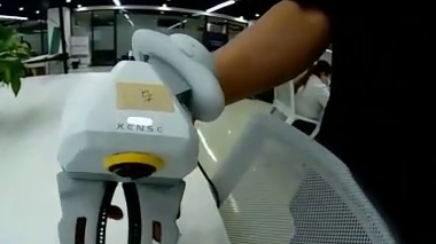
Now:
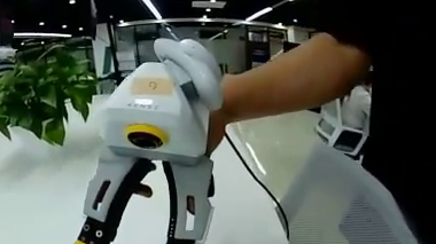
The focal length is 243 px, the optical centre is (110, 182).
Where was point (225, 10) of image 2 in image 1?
[186, 0]
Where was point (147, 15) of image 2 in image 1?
[106, 1]
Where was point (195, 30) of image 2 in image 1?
[154, 18]
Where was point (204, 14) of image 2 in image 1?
[164, 2]
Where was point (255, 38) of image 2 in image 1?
[213, 29]
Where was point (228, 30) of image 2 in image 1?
[188, 20]
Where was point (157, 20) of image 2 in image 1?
[116, 6]
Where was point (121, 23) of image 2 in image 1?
[78, 8]
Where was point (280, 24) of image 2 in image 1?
[241, 18]
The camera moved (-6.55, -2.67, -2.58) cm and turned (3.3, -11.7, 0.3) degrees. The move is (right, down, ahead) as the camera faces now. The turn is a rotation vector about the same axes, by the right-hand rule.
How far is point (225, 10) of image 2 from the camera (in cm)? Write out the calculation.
In image 1: (186, 0)
Lens distortion: too large to triangulate
Depth ≈ 424.5 cm
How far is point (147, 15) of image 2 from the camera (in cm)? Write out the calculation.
In image 1: (106, 1)
Lens distortion: too large to triangulate
Depth ≈ 483.3 cm
